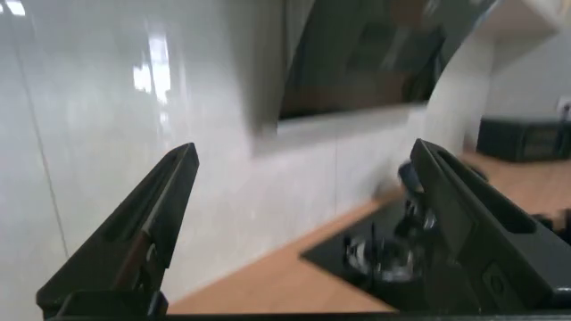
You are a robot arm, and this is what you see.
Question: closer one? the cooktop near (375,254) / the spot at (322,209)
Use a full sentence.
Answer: Of the cooktop near (375,254) and the spot at (322,209), the one in front from the camera's view is the cooktop near (375,254).

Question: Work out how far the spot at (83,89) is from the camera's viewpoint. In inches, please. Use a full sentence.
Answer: From the viewpoint of this photo, the spot at (83,89) is 20.0 inches away.

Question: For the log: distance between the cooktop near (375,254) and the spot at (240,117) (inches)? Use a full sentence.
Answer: The segment joining the cooktop near (375,254) and the spot at (240,117) has a length of 20.9 inches.

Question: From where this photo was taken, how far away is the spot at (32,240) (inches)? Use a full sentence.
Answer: The spot at (32,240) has a depth from the camera of 19.5 inches.

